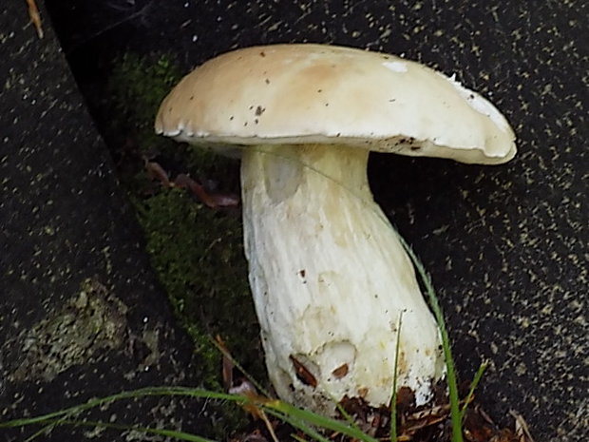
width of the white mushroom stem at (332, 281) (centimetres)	5.2
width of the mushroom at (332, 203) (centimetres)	11.9
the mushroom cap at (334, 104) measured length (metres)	0.102
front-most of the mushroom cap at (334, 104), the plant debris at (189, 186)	mushroom cap
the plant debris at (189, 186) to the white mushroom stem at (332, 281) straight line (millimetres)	88
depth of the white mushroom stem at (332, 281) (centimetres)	40.8
